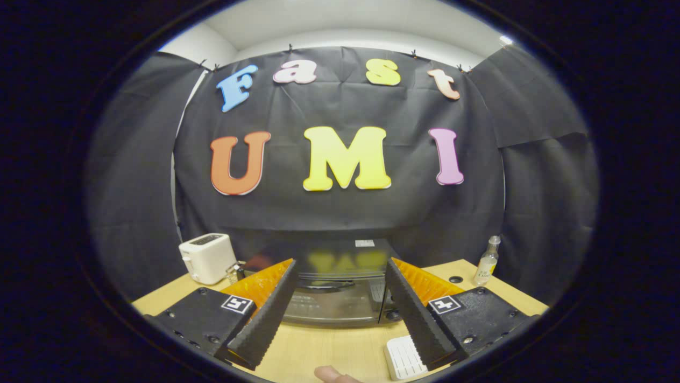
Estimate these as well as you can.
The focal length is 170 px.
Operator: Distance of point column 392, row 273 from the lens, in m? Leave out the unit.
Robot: 0.121
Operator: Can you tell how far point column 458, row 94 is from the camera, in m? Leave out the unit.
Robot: 0.679
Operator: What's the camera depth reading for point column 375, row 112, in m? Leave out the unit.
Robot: 0.703
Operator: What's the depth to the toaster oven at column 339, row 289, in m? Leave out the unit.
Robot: 0.241
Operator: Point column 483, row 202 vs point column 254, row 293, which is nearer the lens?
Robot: point column 254, row 293
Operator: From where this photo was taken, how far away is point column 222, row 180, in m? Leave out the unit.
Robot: 0.652
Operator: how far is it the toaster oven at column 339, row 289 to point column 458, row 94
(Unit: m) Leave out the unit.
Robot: 1.188
